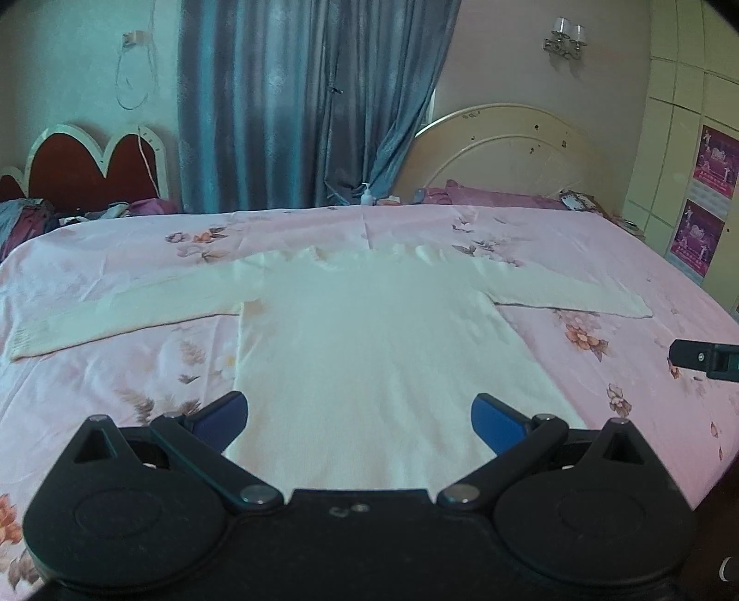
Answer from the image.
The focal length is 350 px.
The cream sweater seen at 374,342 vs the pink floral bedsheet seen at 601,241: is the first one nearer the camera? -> yes
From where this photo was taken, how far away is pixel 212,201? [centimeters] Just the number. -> 162.0
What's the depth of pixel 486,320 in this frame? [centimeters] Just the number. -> 45.3
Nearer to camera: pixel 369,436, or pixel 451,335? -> pixel 369,436
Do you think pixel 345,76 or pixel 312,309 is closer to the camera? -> pixel 312,309
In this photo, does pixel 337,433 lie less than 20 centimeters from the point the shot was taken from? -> no
